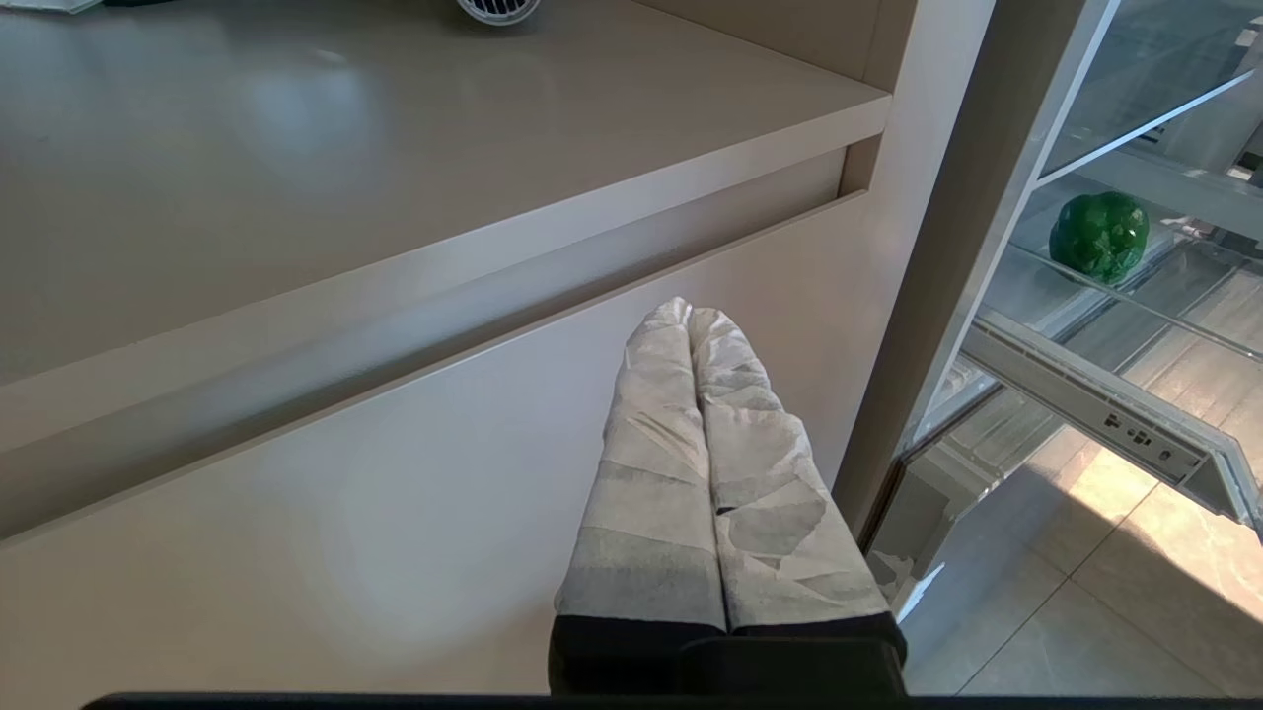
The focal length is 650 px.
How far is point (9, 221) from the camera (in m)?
0.210
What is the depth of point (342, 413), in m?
0.229
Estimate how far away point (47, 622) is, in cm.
20.8
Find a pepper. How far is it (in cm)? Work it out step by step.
Pixel: (1098, 235)
Edges: (1084, 274), (1118, 192)
Apparent size = √((1118 − 1084)² + (274 − 192)²) = 89 px
Actual size ≈ 8.1 cm
Distance = focal length × actual size ÷ apparent size = 650 × 8.1 ÷ 89 = 59.2 cm
